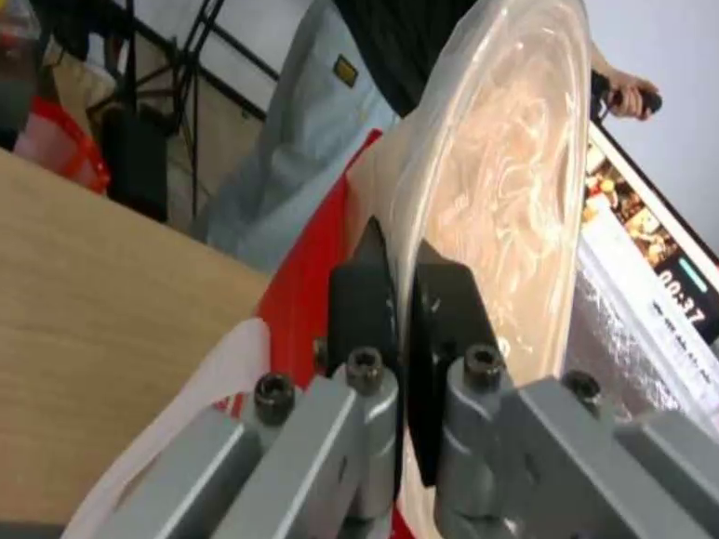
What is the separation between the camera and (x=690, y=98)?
3.01 metres

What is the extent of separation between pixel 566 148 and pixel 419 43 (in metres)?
0.77

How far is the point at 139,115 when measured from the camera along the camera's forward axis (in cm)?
189.3

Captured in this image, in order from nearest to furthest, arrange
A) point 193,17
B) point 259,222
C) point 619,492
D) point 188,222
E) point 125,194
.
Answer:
1. point 619,492
2. point 259,222
3. point 125,194
4. point 188,222
5. point 193,17

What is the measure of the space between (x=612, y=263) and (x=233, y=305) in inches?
15.22

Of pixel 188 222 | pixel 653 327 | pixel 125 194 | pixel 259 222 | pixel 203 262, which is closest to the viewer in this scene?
pixel 653 327

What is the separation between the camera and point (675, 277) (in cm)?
116.3

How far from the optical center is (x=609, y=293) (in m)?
0.30

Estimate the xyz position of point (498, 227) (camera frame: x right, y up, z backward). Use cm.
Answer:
(6.1, 1.4, -19.9)

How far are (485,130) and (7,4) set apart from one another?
690 mm

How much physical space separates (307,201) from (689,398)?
0.83 m

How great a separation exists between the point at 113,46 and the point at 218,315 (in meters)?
1.76

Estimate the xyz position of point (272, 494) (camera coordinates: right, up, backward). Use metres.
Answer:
(-0.013, -0.025, -0.068)

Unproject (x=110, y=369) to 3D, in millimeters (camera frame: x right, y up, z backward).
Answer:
(-203, -61, -363)

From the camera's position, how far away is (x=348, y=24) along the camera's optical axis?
36.76 inches

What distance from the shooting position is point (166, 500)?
0.07 m

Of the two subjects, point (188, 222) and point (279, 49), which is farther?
point (279, 49)

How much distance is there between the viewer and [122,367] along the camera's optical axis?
37.3 cm

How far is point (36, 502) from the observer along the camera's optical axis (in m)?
0.28

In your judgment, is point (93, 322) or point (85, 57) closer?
point (93, 322)

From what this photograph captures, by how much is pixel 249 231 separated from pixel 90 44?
3.857ft

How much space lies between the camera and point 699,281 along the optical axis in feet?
3.69
